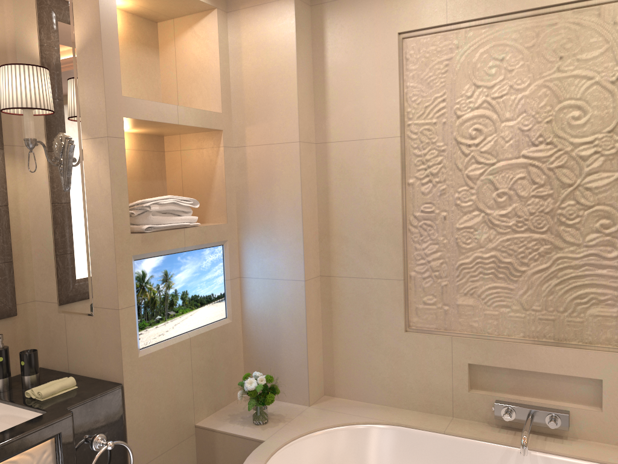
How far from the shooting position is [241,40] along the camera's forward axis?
8.33ft

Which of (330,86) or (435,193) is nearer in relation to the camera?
(435,193)

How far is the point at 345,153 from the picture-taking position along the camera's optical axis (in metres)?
2.49

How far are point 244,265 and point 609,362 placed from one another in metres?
1.62

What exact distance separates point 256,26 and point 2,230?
1400 mm

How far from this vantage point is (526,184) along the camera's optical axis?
216 centimetres

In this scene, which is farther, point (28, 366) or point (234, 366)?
point (234, 366)

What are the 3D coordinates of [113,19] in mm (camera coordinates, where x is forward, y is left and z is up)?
(1969, 720, 783)

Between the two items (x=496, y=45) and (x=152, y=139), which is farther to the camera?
(x=152, y=139)

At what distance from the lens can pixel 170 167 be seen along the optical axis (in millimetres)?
2718

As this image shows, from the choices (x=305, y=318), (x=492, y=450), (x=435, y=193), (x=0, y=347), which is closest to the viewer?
(x=0, y=347)

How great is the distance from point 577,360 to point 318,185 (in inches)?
52.3

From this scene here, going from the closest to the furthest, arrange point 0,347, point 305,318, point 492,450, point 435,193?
point 0,347, point 492,450, point 435,193, point 305,318

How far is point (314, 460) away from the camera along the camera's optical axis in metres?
2.26

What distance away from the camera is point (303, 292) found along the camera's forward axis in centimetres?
249

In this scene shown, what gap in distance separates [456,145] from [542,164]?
1.14 ft

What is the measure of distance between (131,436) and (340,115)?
1.62 metres

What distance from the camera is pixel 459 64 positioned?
224cm

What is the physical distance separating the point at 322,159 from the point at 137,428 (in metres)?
1.41

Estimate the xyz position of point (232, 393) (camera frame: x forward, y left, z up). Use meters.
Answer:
(2.62, 0.38, -0.79)

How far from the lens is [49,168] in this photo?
211cm

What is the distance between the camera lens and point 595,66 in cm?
200

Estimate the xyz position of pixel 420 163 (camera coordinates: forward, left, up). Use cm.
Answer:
(235, -49, 30)
